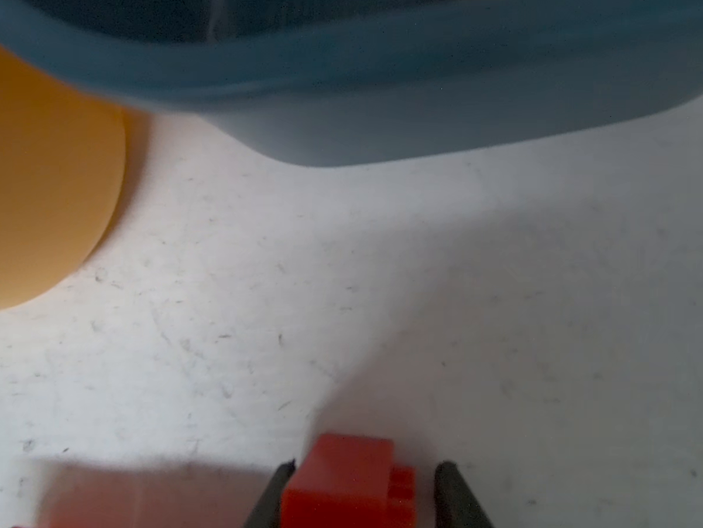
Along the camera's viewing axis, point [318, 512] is 7.3 cm out.
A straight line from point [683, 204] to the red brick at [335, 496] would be 10.0 cm long.
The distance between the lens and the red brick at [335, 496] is 7.3 cm.
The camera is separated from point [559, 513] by 9.2 cm.
